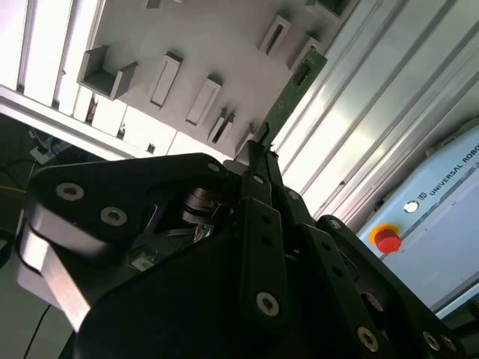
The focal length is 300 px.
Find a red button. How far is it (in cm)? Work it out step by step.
Pixel: (388, 241)
Edge pixels: (384, 229), (391, 252)
Span in pixels = sqrt((391 - 384)**2 + (252 - 229)**2) = 24 px
Physical span ~ 3.0 cm
Depth = focal length * physical span / span in pixels = 300 * 3.0 / 24 = 37.5 cm
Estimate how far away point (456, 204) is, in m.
0.36
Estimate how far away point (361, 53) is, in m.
0.31
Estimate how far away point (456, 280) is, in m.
0.43
